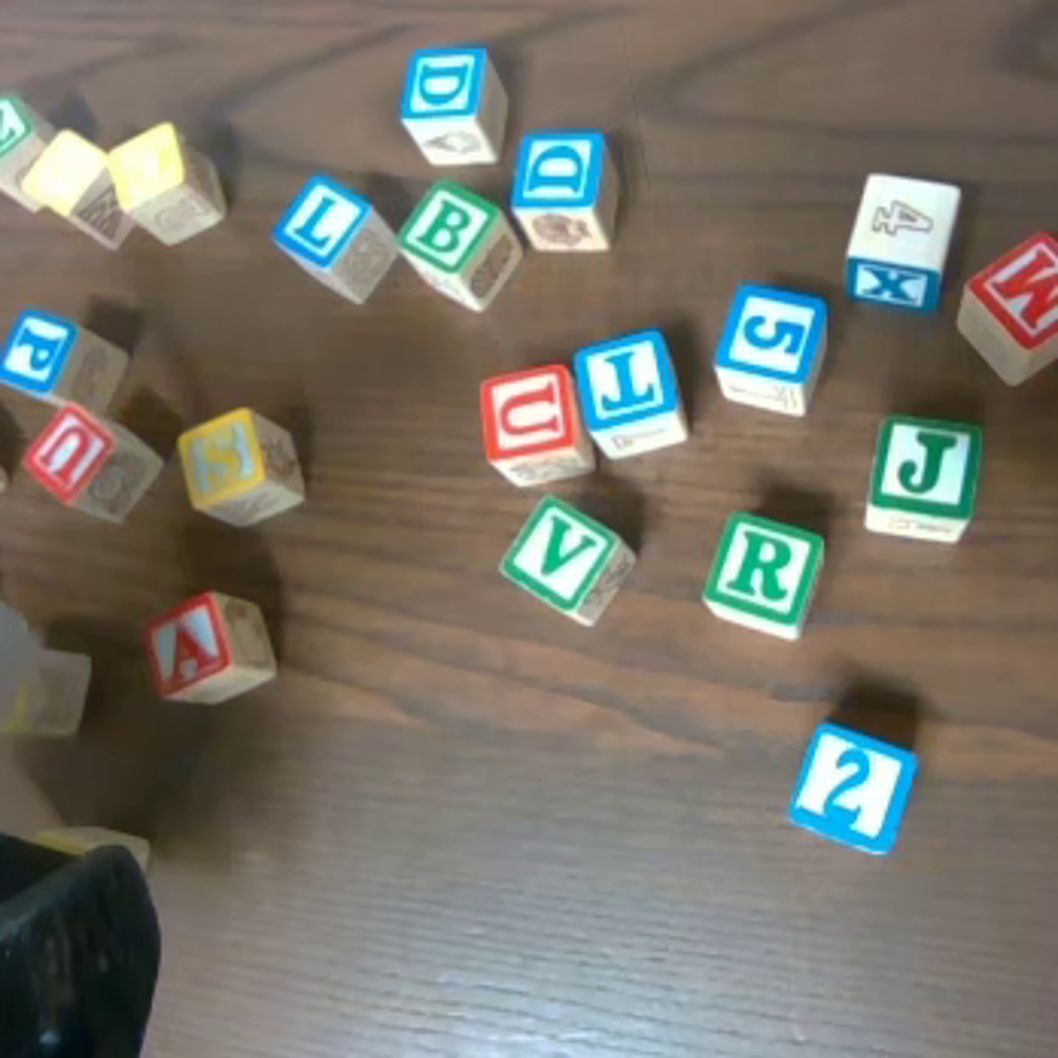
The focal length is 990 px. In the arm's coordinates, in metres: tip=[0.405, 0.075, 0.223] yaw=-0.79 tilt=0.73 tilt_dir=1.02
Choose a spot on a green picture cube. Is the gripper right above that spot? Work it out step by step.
Green picture cube: at (764, 573)
Spot straight below the gripper: (763, 848)
Offset right in the picture ≈ 0.005 m
Offset up in the picture ≈ 0.081 m
Picture right, in the arm's axes = (cos(yaw), sin(yaw)) = (cos(-0.79), sin(-0.79)) = (0.704, -0.710)
Picture up, in the arm's axes = (-sin(yaw), cos(yaw)) = (0.710, 0.704)
Move = offset right · picture right + offset up · picture up = 0.005 · (0.704, -0.710) + 0.081 · (0.710, 0.704) = (0.061, 0.053) m
Goal = tip + move = (0.405, 0.075) + (0.061, 0.053) = (0.466, 0.128) m
Distance to move = √(0.061² + 0.053²) = 0.081 m
Lined up (within 0.02 m)? 0.081 ≥ 0.02, so no
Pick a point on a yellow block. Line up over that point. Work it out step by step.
Yellow block: at (150, 156)
Spot straight below the gripper: (763, 848)
Offset right in the picture ≈ -0.229 m
Offset up in the picture ≈ 0.259 m
Picture right, in the arm's axes = (cos(yaw), sin(yaw)) = (cos(-0.79), sin(-0.79)) = (0.704, -0.710)
Picture up, in the arm's axes = (-sin(yaw), cos(yaw)) = (0.710, 0.704)
Move = offset right · picture right + offset up · picture up = -0.229 · (0.704, -0.710) + 0.259 · (0.710, 0.704) = (0.023, 0.345) m
Goal = tip + move = (0.405, 0.075) + (0.023, 0.345) = (0.428, 0.420) m
Distance to move = √(0.023² + 0.345²) = 0.346 m
Lined up before moving (within 0.02 m)? 0.346 ≥ 0.02, so no
